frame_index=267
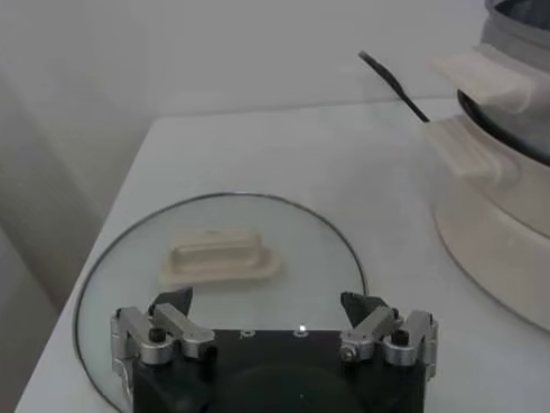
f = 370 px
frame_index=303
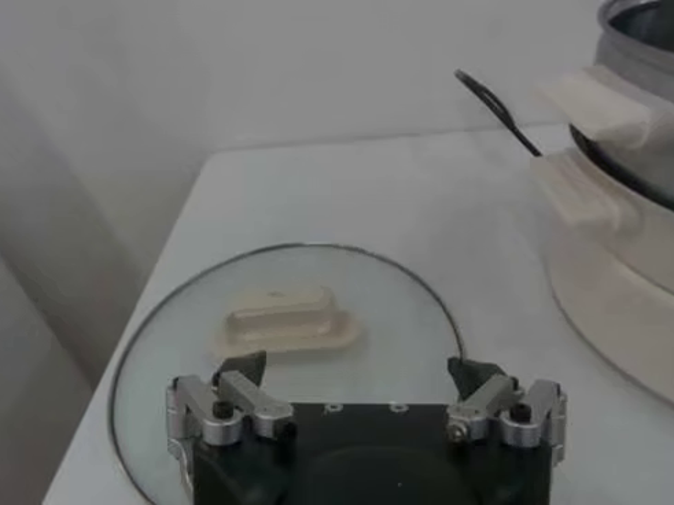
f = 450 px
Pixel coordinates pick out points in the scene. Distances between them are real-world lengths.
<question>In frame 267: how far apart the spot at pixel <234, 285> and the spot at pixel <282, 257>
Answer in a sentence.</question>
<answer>The estimated distance from the spot at pixel <282, 257> to the spot at pixel <234, 285> is 61 millimeters.</answer>
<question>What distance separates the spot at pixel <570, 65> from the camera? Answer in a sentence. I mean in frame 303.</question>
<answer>Looking through the camera, the spot at pixel <570, 65> is about 611 millimeters away.</answer>
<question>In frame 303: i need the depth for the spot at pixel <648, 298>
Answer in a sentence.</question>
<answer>The spot at pixel <648, 298> sits 297 millimeters from the camera.</answer>
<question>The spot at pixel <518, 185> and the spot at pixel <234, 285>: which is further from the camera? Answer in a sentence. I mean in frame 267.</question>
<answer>Of the two, the spot at pixel <518, 185> and the spot at pixel <234, 285>, the farther is the spot at pixel <234, 285>.</answer>
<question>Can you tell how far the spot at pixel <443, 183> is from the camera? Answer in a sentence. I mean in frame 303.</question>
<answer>The depth of the spot at pixel <443, 183> is 561 millimeters.</answer>
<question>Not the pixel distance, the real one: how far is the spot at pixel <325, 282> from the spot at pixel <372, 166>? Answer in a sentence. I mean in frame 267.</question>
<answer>Between the spot at pixel <325, 282> and the spot at pixel <372, 166>, the distance is 218 millimeters.</answer>
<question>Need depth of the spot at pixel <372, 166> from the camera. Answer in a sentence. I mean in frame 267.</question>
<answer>The estimated depth of the spot at pixel <372, 166> from the camera is 519 millimeters.</answer>
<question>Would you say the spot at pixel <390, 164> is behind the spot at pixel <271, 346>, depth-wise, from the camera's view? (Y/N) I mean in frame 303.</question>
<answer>Y</answer>
